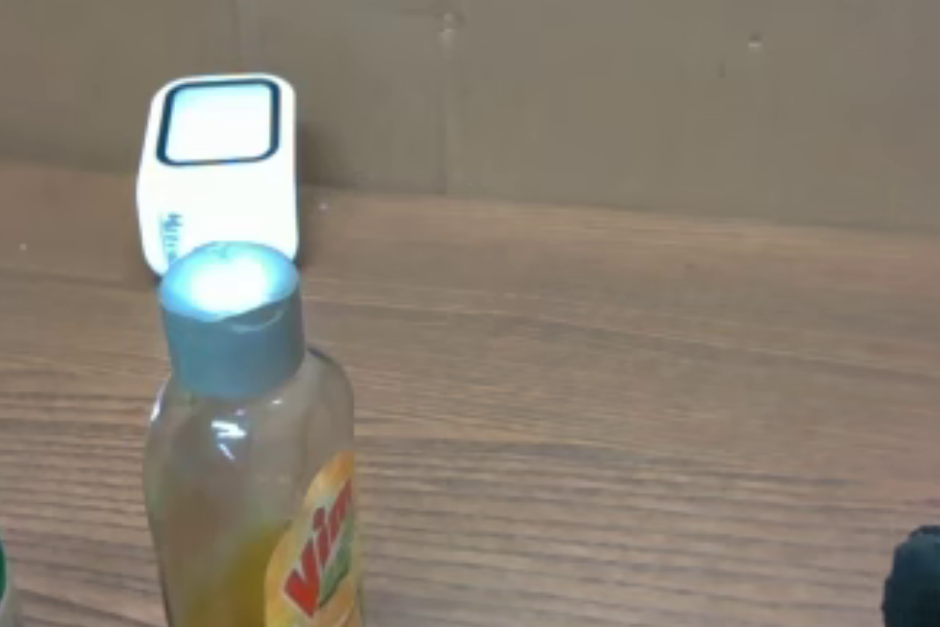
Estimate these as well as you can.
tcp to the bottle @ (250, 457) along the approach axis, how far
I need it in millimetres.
About 98 mm.
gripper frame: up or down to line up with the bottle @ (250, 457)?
Down.
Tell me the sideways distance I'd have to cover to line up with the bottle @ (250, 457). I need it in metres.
Left by 0.043 m.
